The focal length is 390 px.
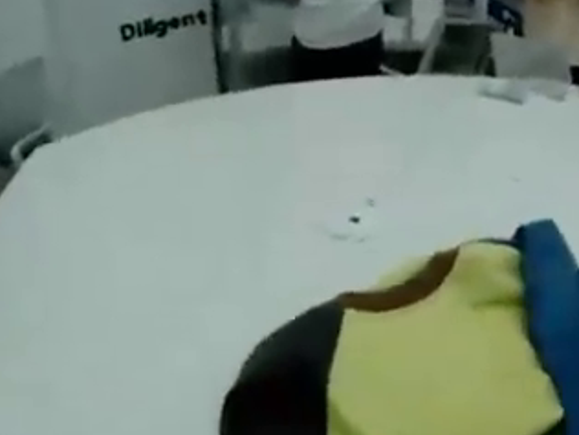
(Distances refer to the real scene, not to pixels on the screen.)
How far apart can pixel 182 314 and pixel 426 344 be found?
0.174 metres

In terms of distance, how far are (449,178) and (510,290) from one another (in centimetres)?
21.2

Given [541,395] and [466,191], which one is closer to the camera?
[541,395]

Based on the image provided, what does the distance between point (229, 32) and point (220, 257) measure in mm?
1733

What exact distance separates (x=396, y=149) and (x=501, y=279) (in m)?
0.290

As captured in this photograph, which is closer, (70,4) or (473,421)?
(473,421)

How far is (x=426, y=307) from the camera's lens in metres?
0.242

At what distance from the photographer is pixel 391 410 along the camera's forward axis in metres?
0.182

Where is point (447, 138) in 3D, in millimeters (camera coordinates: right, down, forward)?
(233, -126, 546)

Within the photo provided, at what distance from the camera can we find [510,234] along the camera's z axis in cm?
33.3

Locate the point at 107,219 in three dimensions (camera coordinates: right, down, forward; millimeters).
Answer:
(-209, -5, 413)

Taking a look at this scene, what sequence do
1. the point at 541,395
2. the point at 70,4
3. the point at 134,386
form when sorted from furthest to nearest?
the point at 70,4 > the point at 134,386 > the point at 541,395

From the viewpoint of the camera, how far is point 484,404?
0.175 m

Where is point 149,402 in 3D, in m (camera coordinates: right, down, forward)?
(-0.091, 0.110, 0.212)

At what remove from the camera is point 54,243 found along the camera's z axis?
38.7 cm

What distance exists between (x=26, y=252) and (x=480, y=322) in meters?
0.461

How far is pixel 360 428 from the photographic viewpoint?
172mm

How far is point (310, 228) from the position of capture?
35.6cm

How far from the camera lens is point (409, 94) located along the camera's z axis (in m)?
0.782

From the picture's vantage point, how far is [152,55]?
217.6 centimetres

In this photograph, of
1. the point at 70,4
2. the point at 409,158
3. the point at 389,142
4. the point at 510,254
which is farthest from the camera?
the point at 70,4

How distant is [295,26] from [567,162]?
1.164 metres
